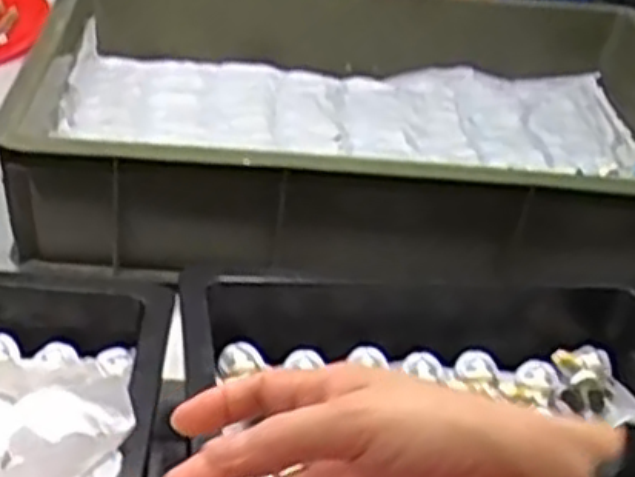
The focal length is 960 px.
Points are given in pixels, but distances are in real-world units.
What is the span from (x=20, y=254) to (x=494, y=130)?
43.3cm

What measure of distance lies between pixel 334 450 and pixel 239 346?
250 millimetres

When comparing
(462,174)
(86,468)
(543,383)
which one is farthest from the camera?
(462,174)

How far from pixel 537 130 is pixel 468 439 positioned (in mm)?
589

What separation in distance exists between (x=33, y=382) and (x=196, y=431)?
15.8cm

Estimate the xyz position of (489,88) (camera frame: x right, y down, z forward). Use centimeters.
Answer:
(15.9, -13.9, 91.0)

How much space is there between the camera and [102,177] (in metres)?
0.655

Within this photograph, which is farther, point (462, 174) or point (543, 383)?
point (462, 174)

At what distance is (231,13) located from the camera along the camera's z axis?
946mm

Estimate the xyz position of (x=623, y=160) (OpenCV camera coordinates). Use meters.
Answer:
(0.250, -0.063, 0.807)

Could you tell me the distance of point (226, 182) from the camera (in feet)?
2.170

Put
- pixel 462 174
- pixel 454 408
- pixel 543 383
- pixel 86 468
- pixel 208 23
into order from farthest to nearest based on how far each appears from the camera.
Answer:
pixel 208 23 → pixel 462 174 → pixel 543 383 → pixel 86 468 → pixel 454 408

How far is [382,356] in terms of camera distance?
579 millimetres

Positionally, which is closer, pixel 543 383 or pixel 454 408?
pixel 454 408

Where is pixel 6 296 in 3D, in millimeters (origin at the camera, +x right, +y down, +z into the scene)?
(-192, 36, 580)

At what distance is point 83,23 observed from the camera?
0.887 metres

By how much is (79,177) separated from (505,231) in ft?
0.985

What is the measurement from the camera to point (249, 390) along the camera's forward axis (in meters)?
0.390

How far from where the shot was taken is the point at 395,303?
2.039 ft

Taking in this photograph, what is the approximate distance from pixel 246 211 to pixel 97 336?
0.483ft

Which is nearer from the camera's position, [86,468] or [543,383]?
[86,468]

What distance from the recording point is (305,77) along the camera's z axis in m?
0.940

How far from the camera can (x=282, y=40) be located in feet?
3.140
